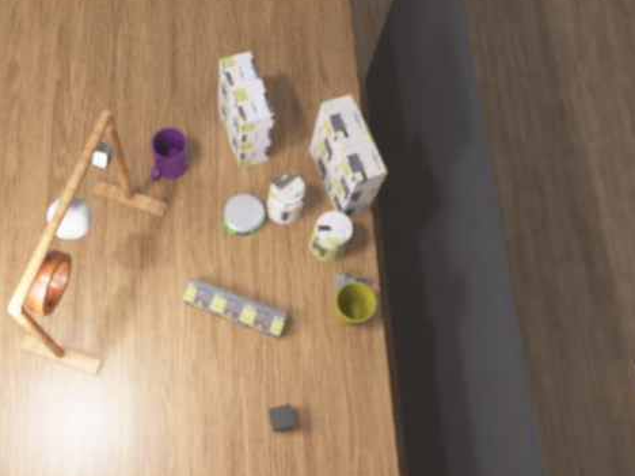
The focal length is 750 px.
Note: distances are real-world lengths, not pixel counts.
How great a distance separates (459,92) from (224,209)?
0.568 meters

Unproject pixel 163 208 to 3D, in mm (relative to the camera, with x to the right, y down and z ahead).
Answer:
(-322, -62, 1538)

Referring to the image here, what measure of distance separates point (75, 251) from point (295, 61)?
25.96 inches

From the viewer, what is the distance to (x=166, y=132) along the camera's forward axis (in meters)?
1.521

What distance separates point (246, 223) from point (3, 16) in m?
0.762

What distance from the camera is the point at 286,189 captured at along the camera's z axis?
1481 mm

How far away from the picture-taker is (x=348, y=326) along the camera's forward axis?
1511 mm

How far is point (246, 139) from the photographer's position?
1.486 m

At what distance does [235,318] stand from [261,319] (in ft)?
0.166

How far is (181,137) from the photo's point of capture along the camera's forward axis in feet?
5.017

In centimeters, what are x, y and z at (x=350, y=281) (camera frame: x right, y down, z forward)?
(6.6, 8.8, 152.1)

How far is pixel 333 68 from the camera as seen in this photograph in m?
1.722

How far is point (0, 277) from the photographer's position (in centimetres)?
145.5

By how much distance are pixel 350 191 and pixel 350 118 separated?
0.141m

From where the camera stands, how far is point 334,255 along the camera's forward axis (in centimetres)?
151.7

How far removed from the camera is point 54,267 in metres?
1.130

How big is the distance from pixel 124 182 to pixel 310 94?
48.9 cm

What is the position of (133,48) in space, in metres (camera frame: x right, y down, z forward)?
(-0.421, -0.435, 1.675)
